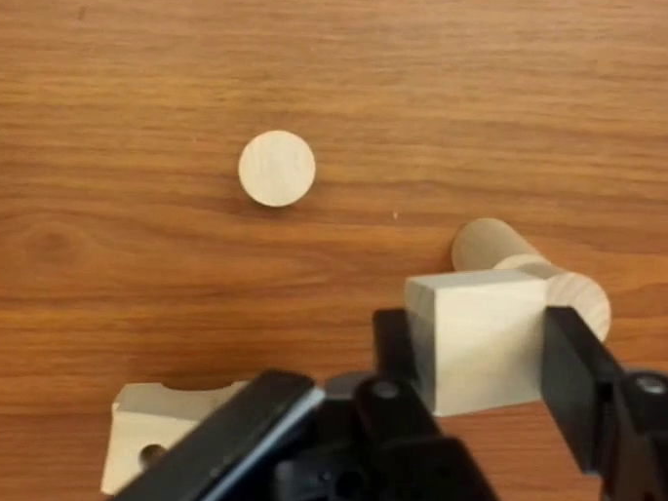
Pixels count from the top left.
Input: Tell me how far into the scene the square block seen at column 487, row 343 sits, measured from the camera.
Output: 16.6 centimeters
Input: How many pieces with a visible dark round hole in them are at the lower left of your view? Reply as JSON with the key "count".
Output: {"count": 1}
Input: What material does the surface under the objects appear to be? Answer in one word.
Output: Wood
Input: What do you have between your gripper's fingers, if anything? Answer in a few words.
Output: A pale wooden block
